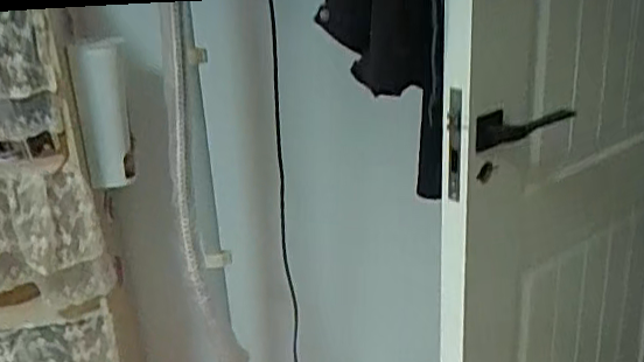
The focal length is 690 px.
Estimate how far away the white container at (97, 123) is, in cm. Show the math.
Edge pixels: (94, 41), (109, 188)
True span ≈ 30.6 cm
Span in the image = sqrt((109 - 94)^2 + (188 - 41)^2) = 148 px
Depth = focal length * true span / span in the image = 690 * 30.6 / 148 = 142.7 cm
